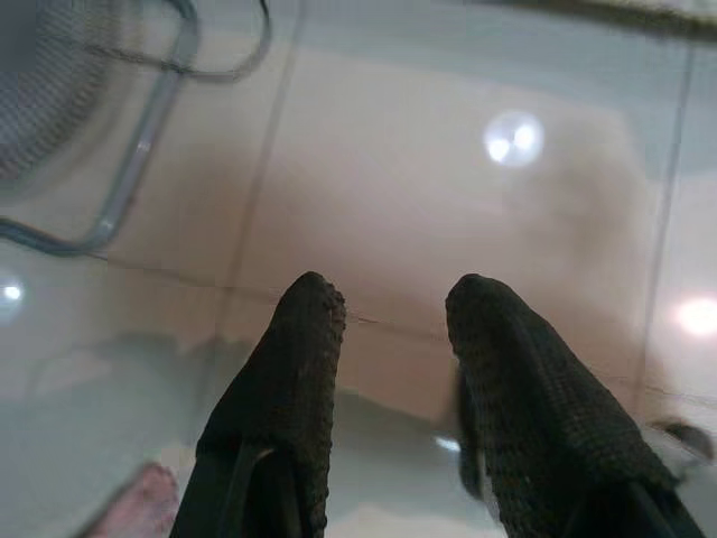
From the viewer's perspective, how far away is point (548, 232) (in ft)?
2.140

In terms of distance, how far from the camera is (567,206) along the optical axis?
2.155 feet

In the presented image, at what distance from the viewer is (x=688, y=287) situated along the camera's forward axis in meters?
0.630

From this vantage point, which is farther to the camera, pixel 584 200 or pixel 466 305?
pixel 584 200

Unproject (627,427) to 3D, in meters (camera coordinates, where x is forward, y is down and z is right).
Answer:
(0.064, 0.022, 0.038)

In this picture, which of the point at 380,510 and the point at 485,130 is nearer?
the point at 380,510

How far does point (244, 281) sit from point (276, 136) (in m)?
0.224

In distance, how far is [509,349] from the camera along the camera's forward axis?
0.071 metres

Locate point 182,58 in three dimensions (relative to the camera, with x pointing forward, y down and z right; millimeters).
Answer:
(678, -320, -274)

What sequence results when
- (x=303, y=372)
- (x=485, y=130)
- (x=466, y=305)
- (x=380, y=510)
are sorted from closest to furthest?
(x=303, y=372), (x=466, y=305), (x=380, y=510), (x=485, y=130)

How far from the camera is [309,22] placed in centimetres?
69.7

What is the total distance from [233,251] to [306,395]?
629mm

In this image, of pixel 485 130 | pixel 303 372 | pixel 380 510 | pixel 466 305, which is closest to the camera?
pixel 303 372

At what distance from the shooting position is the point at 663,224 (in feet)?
2.112

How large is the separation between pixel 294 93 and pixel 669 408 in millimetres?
694

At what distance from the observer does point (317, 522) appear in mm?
69

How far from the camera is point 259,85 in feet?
2.251

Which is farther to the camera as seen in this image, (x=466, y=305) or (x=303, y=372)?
(x=466, y=305)

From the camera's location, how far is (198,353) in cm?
65.4

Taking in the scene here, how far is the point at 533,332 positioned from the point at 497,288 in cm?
1.5

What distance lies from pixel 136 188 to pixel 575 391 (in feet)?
2.384

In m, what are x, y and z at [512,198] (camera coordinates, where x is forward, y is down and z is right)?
(0.659, -0.105, 0.217)

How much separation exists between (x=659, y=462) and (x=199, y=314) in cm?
65.5
